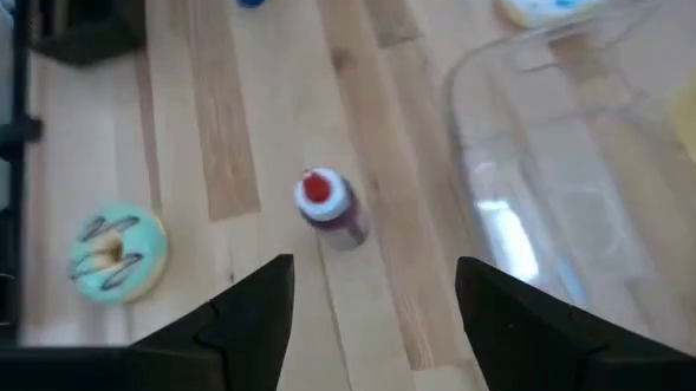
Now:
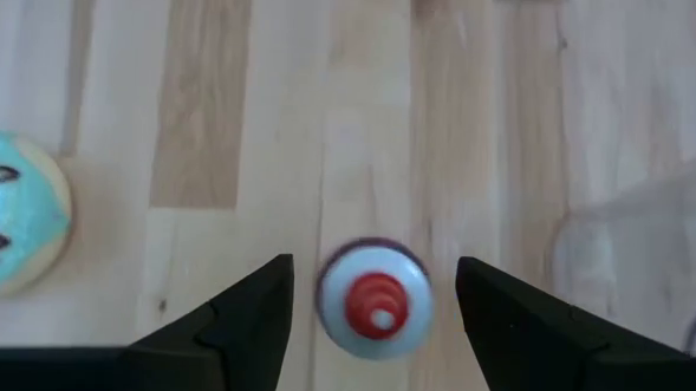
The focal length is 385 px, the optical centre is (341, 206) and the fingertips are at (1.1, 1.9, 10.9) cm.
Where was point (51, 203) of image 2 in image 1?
[157, 231]
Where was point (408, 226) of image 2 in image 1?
[363, 188]
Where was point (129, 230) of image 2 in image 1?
[202, 239]
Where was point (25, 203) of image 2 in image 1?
[144, 234]
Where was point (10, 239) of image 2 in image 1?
[142, 254]
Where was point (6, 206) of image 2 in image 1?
[135, 238]
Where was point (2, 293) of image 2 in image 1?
[141, 290]
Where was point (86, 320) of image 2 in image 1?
[190, 296]
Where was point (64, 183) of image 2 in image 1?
[160, 221]
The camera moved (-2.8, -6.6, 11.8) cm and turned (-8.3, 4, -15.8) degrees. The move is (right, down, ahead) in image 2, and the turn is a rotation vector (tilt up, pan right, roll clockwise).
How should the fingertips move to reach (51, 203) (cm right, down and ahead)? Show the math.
Same point in image 1: (157, 231)
Lens distortion: small
Without the rotation = (157, 231) rotated by (8.3, -4, 15.8) degrees = (129, 118)
Disparity in y = 118 - 203 = -85 px
Pixels from centre = 118 - 206 = -88 px
Depth = (focal length * move down - pixels from centre * move ahead) / disparity = (385 * (-6.6) - (-88) * 11.8) / (-85) = (-2541 - (-1038.4)) / (-85) = -1502.6 / (-85) = 17.7 cm
Right of the camera = (x - centre x) * depth / focal length = (51 - 341) * 17.7 / 385 = -13.3 cm
Down from the camera = (y - centre y) * depth / focal length = (203 - 206) * 17.7 / 385 = -0.1 cm
From the fingertips = (right, down, depth) - fingertips = (-13.3, -0.1, 17.7) - (1.1, 1.9, 10.9) = (-14.4, -2.0, 6.8) cm
If I closed now, would that point be between the fingertips? no
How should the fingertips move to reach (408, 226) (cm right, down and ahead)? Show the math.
Same point in image 1: (363, 188)
Lens distortion: small
Without the rotation = (363, 188) rotated by (8.3, -4, 15.8) degrees = (348, 135)
Disparity in y = 135 - 226 = -91 px
Pixels from centre = 135 - 206 = -71 px
Depth = (focal length * move down - pixels from centre * move ahead) / disparity = (385 * (-6.6) - (-71) * 11.8) / (-91) = (-2541 - (-837.8)) / (-91) = -1703.2 / (-91) = 18.7 cm
Right of the camera = (x - centre x) * depth / focal length = (408 - 341) * 18.7 / 385 = 3.3 cm
Down from the camera = (y - centre y) * depth / focal length = (226 - 206) * 18.7 / 385 = 1.0 cm
From the fingertips = (right, down, depth) - fingertips = (3.3, 1.0, 18.7) - (1.1, 1.9, 10.9) = (2.2, -0.9, 7.8) cm
If I closed now, would that point be between the fingertips? no
